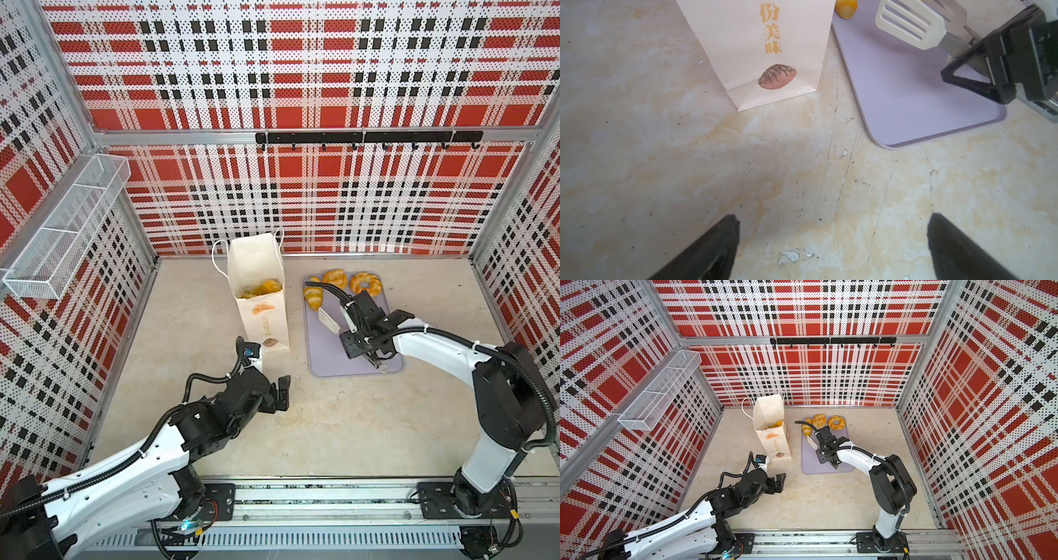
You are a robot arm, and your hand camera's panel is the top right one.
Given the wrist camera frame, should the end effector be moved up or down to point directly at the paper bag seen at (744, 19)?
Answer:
up
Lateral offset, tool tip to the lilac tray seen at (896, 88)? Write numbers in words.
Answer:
right by ten centimetres
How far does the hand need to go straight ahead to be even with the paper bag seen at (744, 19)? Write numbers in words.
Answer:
ten centimetres
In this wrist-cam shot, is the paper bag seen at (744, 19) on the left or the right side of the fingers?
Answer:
left
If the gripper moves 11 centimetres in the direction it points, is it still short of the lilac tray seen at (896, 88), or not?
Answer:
yes
